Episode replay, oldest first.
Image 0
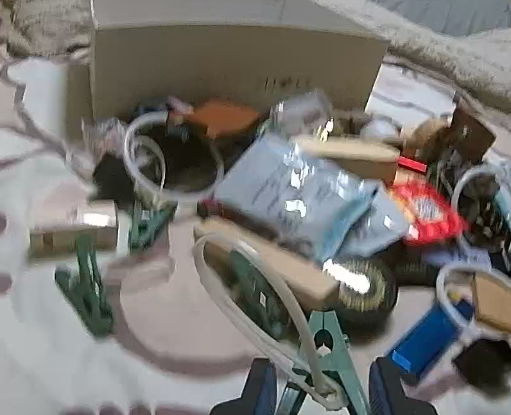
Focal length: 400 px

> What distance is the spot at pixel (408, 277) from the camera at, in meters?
Looks like 0.243 meters.
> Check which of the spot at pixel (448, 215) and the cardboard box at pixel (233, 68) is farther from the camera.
Probably the cardboard box at pixel (233, 68).
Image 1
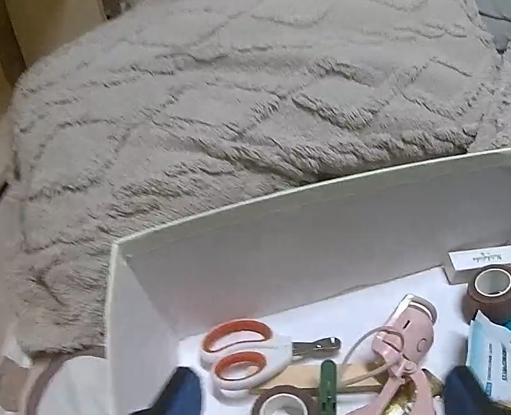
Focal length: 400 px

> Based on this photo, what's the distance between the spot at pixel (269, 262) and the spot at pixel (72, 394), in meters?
That's roughly 0.177 meters.
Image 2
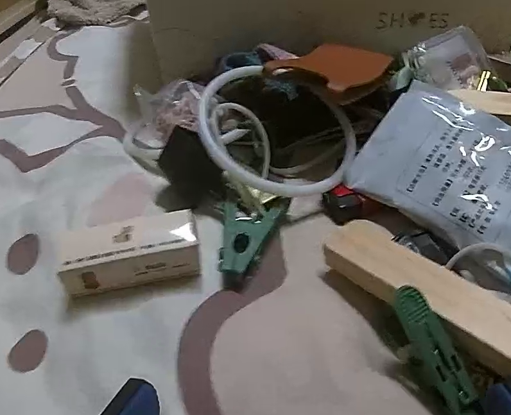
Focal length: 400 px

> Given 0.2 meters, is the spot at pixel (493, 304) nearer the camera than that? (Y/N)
Y
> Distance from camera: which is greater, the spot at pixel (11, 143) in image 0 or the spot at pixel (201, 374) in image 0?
The spot at pixel (11, 143) in image 0 is the more distant one.
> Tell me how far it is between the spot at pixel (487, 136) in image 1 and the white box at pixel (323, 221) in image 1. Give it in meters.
Straight line: 0.267 meters.
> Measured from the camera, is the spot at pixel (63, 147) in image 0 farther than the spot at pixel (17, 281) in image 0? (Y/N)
Y
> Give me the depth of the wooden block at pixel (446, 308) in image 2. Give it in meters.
Approximately 0.107 meters.
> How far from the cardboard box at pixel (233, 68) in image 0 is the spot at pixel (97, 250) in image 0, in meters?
Just about 0.210 meters.
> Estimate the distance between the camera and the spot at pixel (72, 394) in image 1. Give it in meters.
Roughly 0.246 meters from the viewpoint.
